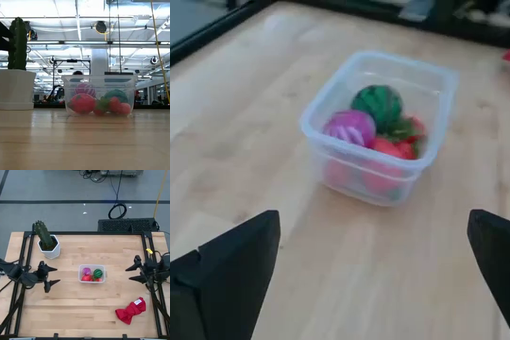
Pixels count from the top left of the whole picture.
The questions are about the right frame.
Along the line the hand is pointing, how far ahead of the fingertips does the green striped ball @ 377,100 lie (centimetres)? Use a full sentence. -> Looking down the gripper's axis, the fingertips are behind the green striped ball @ 377,100 by 25.0 cm.
What vertical correction in the tool frame aligns the tool tip with the green striped ball @ 377,100 (centimetres)? Use a full sentence. -> According to the wrist camera, the green striped ball @ 377,100 sits relative to the claw's center line at 1.5 cm up.
Is the green striped ball @ 377,100 leftward or rightward of the gripper? Use a full sentence. -> With respect to the fingers, the green striped ball @ 377,100 is located on the right.
